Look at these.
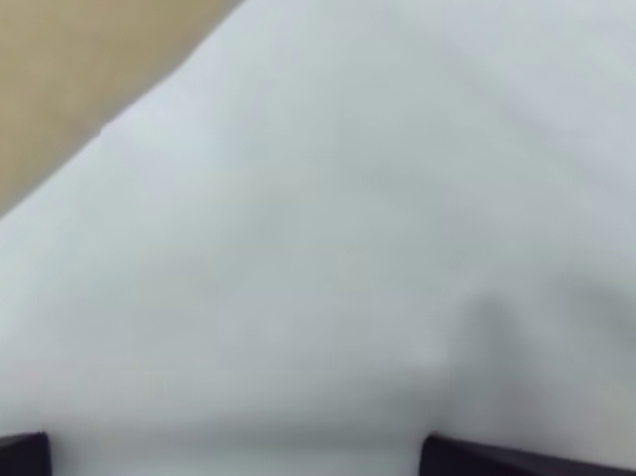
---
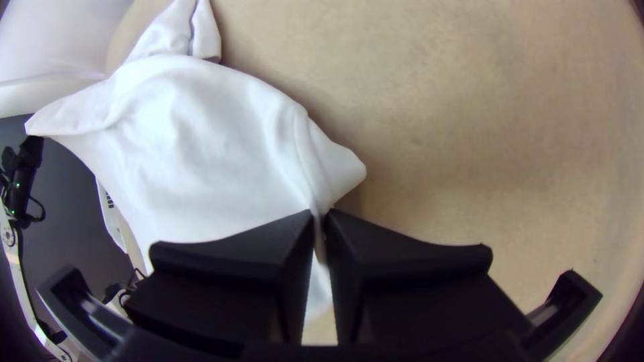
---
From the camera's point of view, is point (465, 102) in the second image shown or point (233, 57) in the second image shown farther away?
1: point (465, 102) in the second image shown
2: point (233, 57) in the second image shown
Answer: 2
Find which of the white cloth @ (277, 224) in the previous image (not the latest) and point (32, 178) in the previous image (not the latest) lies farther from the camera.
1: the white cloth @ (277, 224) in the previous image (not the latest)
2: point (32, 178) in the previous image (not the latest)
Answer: 2
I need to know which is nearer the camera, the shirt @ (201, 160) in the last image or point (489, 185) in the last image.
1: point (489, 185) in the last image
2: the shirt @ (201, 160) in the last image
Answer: 1
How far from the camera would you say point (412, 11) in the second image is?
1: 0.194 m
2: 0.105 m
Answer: 2
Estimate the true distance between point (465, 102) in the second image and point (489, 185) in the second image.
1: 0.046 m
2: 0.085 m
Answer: 1
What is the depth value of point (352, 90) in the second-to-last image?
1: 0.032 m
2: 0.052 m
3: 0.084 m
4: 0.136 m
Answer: 4
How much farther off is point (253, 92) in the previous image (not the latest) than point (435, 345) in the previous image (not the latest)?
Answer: 0.021 m
